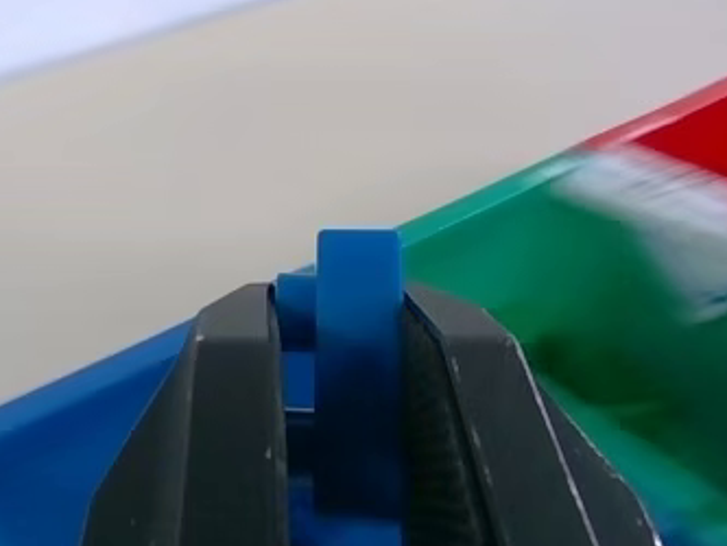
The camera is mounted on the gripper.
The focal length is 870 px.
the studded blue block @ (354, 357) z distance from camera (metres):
0.088
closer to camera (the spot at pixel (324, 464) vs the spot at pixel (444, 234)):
spot at pixel (324, 464)
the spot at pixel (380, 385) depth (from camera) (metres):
0.088
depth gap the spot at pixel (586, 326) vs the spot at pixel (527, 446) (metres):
0.233
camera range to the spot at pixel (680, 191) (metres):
0.297
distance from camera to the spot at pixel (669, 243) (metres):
0.280
